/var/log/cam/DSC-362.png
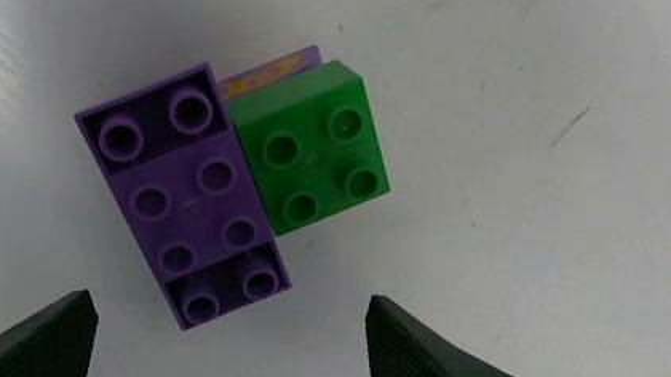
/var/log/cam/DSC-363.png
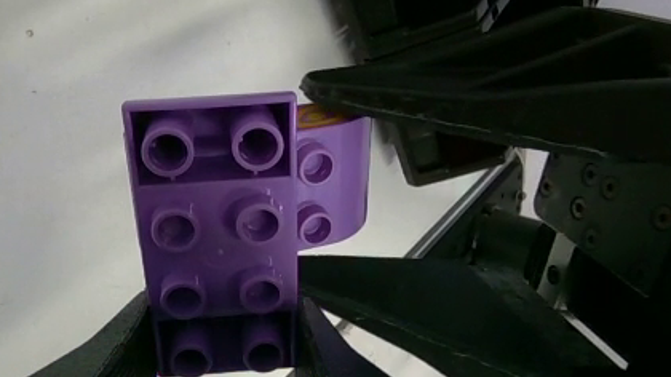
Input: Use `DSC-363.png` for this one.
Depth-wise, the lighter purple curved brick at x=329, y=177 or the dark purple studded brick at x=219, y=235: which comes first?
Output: The dark purple studded brick.
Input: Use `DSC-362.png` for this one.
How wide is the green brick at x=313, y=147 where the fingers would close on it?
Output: 0.031 meters.
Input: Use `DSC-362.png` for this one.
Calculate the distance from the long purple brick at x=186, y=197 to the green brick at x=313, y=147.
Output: 0.032 meters.
